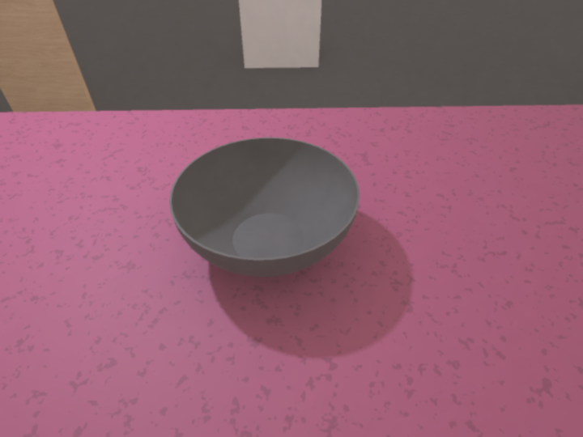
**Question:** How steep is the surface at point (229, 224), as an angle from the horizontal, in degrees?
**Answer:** 34°.

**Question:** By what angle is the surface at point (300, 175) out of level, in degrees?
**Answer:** 56°.

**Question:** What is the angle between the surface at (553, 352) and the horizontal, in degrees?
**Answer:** 0°.

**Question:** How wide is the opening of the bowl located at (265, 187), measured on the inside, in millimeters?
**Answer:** 187 mm.

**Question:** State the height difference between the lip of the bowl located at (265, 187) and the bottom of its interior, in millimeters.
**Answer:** 75 mm.

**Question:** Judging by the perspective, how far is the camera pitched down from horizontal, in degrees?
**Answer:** 44°.

